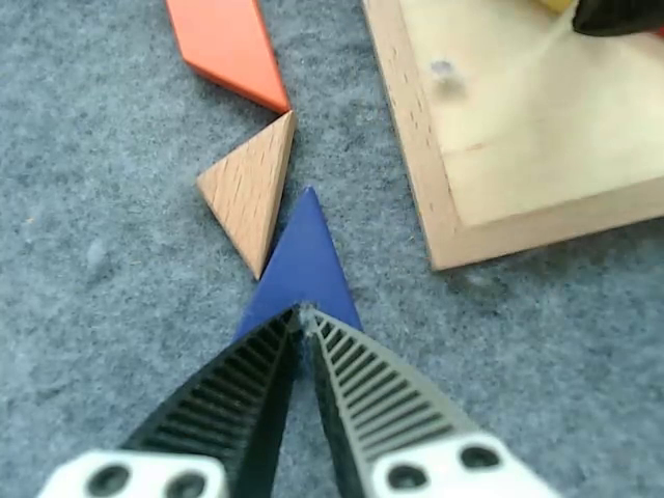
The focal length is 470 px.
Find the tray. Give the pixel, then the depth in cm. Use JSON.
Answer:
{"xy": [415, 156], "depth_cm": 12.8}

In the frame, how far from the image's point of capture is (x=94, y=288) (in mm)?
145

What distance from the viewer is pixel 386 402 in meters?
0.089

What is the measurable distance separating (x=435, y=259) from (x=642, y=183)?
0.058 meters

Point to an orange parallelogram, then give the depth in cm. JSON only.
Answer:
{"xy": [226, 43], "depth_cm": 13.4}

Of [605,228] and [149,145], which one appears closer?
[605,228]

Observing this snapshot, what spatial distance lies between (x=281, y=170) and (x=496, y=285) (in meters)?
0.068

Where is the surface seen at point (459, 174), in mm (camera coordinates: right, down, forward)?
(35, -20, 130)

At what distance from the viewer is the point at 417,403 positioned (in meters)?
0.088

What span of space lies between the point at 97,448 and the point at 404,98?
0.449 feet

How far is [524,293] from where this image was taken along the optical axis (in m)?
0.129

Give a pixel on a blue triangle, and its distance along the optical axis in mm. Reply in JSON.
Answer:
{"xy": [303, 265], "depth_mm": 128}

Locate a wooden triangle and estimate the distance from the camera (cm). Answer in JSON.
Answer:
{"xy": [250, 191], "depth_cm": 13.1}

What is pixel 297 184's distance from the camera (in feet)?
0.456

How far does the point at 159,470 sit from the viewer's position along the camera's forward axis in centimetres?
7.2

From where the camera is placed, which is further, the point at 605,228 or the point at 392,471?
the point at 605,228

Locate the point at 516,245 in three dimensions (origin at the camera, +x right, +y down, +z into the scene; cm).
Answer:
(4.8, -0.1, 12.2)

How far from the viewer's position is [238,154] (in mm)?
132

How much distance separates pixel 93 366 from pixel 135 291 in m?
0.026

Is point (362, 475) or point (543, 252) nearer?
point (362, 475)

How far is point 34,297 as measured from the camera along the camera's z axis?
0.482 ft
